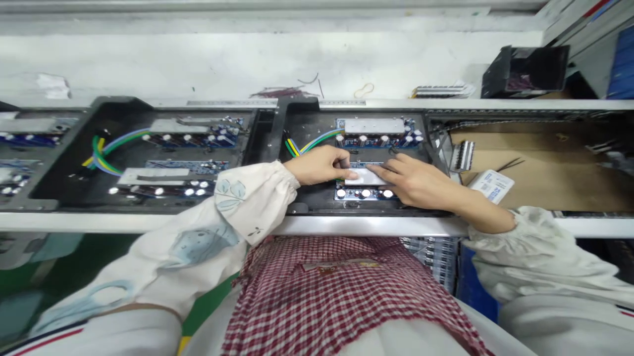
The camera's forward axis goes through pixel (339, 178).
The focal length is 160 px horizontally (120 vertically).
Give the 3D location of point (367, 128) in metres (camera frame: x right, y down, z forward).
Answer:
(0.052, -0.121, 0.284)

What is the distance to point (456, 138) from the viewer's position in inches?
17.09

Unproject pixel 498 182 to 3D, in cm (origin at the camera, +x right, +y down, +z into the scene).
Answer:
(37.1, 1.2, 36.0)

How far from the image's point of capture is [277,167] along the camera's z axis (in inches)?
7.48

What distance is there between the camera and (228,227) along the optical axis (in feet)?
0.562

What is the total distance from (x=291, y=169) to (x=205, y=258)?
16.3cm

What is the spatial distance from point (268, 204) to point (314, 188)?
0.101 m

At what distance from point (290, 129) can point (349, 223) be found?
0.285 meters

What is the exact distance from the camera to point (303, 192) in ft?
0.899

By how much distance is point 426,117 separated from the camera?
0.320m

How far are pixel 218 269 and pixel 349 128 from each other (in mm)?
327

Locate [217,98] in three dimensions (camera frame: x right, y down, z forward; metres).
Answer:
(-0.307, -0.267, 0.390)

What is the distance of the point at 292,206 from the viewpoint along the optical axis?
220 mm

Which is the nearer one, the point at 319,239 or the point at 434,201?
the point at 434,201

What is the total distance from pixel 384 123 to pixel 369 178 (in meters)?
0.147

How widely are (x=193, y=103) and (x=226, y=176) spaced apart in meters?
0.324

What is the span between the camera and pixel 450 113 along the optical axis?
1.134ft

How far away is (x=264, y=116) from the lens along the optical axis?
1.177 feet

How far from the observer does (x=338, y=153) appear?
228mm
